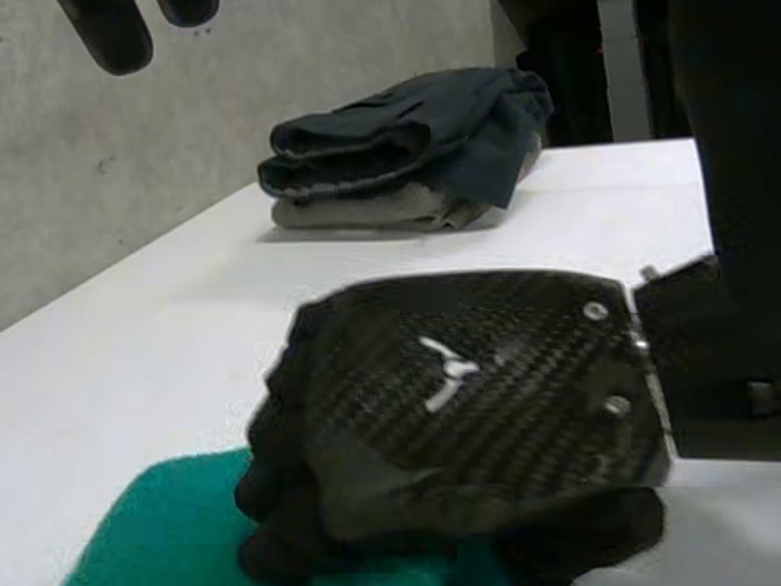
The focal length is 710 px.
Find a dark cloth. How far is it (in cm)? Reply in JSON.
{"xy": [458, 127], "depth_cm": 59.6}
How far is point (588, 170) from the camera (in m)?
0.70
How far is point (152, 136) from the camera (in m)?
0.86
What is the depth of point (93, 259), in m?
0.79
